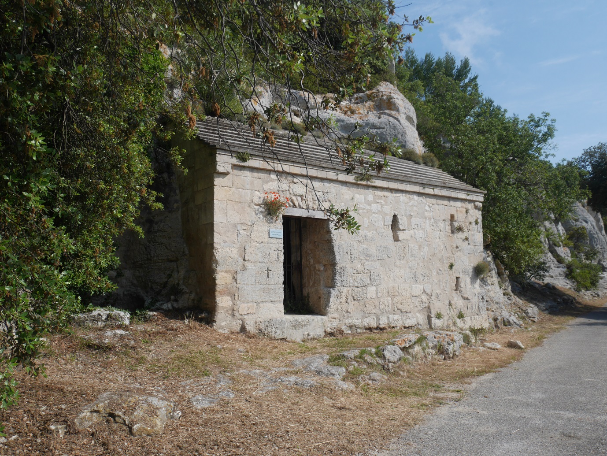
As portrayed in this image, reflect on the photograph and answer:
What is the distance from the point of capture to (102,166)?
537 centimetres

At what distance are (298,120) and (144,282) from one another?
7.07 metres

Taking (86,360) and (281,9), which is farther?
(86,360)

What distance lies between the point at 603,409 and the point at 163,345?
492 cm

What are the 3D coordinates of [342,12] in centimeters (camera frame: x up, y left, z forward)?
(204, -37, 439)

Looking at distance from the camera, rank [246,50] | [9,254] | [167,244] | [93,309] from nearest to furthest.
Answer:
[9,254], [93,309], [167,244], [246,50]

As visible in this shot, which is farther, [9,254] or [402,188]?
[402,188]

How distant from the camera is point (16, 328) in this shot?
2947 mm

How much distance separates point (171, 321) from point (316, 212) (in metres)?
2.99

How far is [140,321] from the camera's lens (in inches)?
262

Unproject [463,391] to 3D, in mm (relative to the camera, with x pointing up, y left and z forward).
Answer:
(-1971, -1936, 5602)

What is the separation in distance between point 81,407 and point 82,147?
284 cm

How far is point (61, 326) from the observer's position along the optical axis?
3.32m

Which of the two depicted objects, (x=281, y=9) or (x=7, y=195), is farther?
(x=281, y=9)

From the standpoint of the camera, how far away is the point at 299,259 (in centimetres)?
869

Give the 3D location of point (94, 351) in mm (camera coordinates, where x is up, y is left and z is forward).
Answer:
(-1399, 2375, 5254)

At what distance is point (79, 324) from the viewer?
582 cm

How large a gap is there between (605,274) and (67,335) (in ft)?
91.0

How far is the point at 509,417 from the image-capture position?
4.50m

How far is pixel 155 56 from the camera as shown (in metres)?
7.19

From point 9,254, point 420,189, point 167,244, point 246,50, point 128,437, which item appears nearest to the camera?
point 9,254

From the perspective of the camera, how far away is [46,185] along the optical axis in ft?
11.0

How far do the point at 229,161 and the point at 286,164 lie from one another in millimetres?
991
